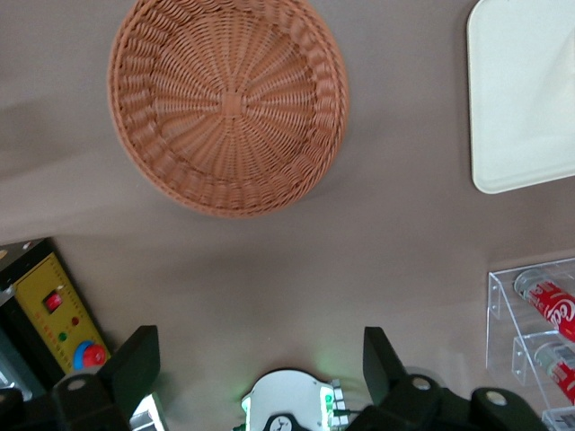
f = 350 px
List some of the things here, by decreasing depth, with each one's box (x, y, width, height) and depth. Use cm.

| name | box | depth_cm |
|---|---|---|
| red Coca-Cola bottle | [514, 269, 61, 73] | 55.7 |
| yellow black control box | [0, 239, 110, 148] | 50.9 |
| brown wicker basket | [109, 0, 240, 217] | 46.2 |
| white plastic tray | [468, 0, 107, 193] | 44.8 |

